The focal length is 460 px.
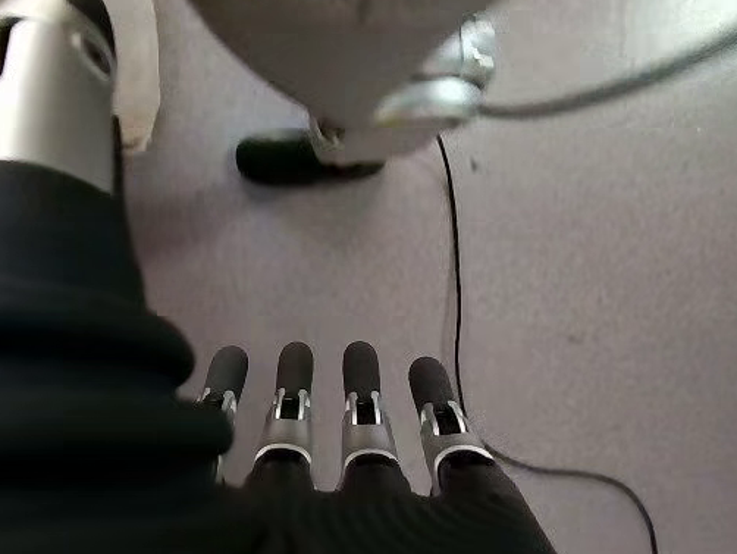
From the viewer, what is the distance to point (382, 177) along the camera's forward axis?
1.783 ft

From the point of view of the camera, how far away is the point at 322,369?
1.806ft

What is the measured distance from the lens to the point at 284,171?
512 mm

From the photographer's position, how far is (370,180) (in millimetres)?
540

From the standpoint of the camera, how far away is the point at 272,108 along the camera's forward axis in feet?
1.65

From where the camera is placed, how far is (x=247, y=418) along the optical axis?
536 millimetres

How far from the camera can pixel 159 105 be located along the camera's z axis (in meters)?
0.47

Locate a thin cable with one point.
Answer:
(457, 277)
